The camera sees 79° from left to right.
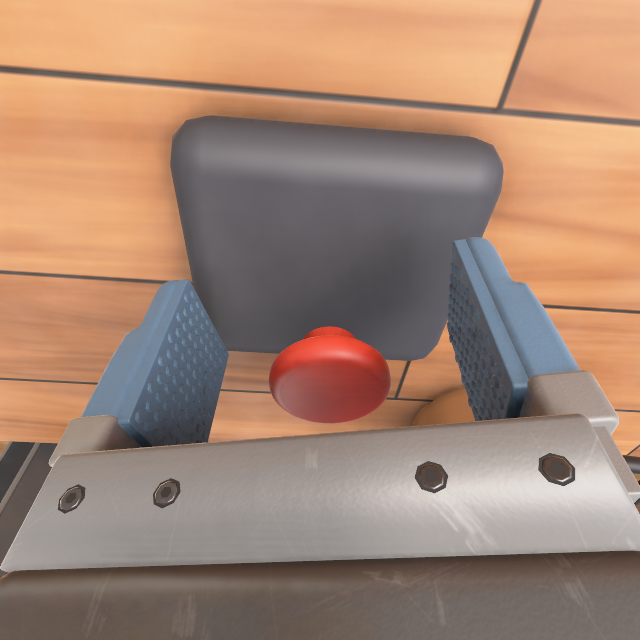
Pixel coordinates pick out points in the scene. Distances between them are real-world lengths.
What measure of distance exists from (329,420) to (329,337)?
0.034m

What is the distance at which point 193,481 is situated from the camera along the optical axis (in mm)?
66

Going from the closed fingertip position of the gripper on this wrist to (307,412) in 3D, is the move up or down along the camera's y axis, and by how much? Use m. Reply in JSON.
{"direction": "down", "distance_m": 0.035}

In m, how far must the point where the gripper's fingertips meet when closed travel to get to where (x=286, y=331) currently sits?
0.051

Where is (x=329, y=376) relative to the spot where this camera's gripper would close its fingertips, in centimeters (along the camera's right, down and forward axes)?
(0.1, 2.1, -1.9)

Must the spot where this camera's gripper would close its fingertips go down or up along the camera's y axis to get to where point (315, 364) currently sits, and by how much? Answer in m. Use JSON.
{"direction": "down", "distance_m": 0.017}

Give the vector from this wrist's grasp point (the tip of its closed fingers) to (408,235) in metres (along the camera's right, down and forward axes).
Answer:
(0.031, -0.026, 0.012)

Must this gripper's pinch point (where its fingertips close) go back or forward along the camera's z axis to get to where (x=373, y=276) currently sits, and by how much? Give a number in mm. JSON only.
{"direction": "forward", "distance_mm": 25}

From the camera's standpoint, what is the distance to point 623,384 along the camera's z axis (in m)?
0.252

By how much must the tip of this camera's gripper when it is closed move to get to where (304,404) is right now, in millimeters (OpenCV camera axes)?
(-7, 32, -9)

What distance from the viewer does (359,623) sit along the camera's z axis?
1.87 inches

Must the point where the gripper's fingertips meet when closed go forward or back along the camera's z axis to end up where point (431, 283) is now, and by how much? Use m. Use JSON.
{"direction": "forward", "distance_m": 0.027}

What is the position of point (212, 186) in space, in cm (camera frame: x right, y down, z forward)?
(-3.6, -4.5, 13.1)

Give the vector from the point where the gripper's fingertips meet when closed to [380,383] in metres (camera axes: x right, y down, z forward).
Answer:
(0.016, 0.024, -0.016)

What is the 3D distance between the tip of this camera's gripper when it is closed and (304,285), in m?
0.031

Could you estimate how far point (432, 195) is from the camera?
0.434ft

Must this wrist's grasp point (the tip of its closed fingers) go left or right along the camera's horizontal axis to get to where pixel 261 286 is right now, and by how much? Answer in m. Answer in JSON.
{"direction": "left", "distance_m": 0.026}

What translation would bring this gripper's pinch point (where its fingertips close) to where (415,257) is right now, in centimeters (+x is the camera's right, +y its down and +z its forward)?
(3.5, -1.9, 1.8)

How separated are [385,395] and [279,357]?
0.114 ft

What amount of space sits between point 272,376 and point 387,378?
34 millimetres
